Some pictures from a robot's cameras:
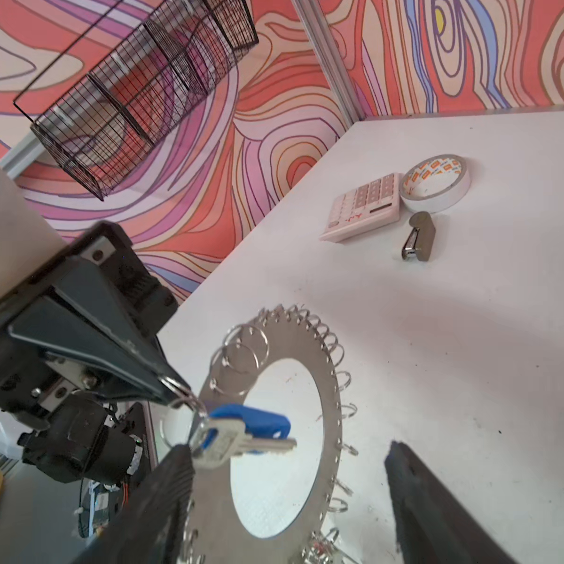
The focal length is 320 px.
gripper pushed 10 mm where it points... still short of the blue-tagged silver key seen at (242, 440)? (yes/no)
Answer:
Yes.
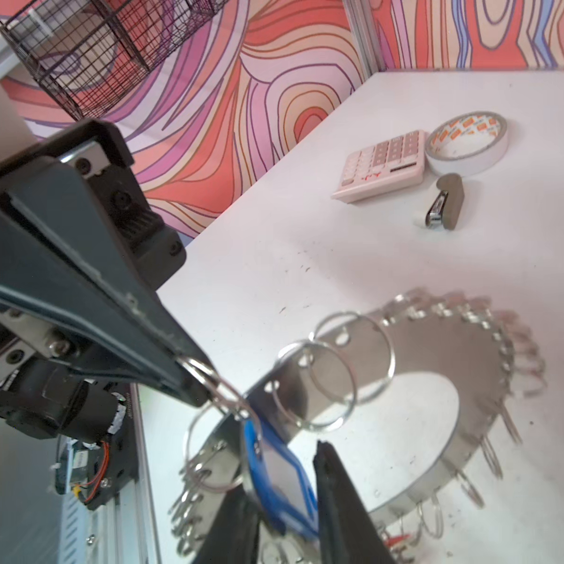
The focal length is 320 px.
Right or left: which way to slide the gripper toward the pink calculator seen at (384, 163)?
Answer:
Right.
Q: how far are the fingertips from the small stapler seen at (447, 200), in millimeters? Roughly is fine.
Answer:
339 mm.
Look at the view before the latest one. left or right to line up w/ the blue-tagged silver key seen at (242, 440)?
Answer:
Left.
